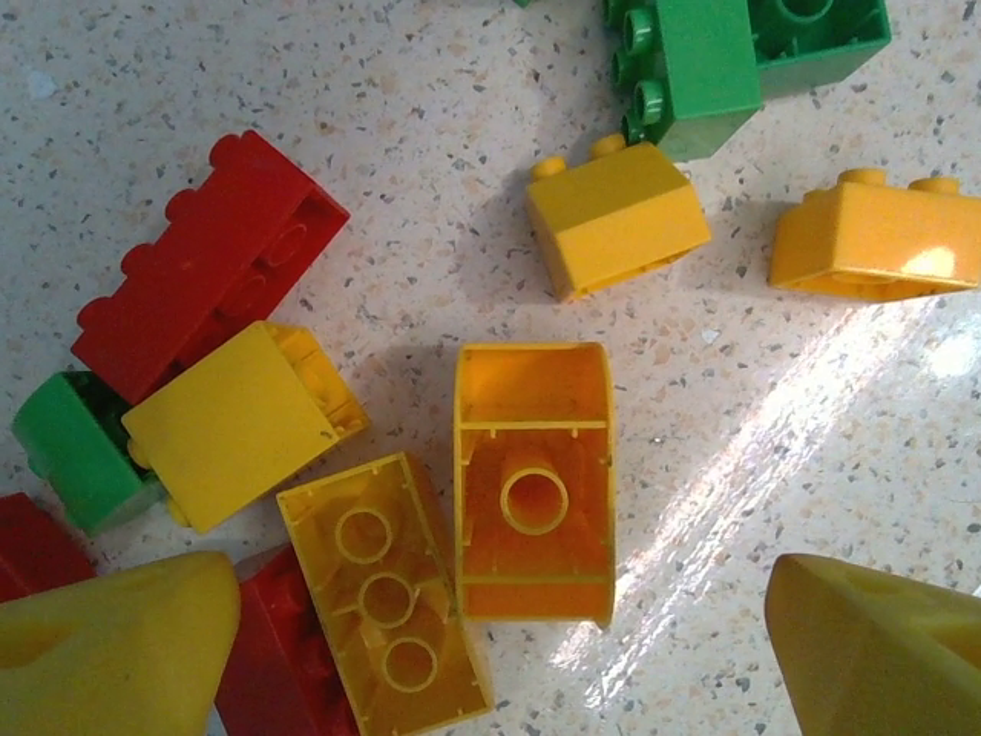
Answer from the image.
Operator: Estimate the straight-line distance from the gripper tips to the yellow brick at (534, 483). In centimeters, please. Format: JSON
Robot: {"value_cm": 3.5}
Operator: If the gripper were to line up with the red brick at (23, 545), would it shift left or right? Format: JSON
Robot: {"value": "left"}
Operator: Would a 2 cm advance of the TCP along its approach vector fall short of the red brick at (23, 545)? Format: JSON
Robot: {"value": true}
Operator: Which side would I find the green brick at (828, 45) on relative to my fingers, left or right? Format: JSON
Robot: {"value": "right"}
Operator: Up or down in my own frame, to aim at the green brick at (828, 45)? Format: JSON
Robot: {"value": "up"}
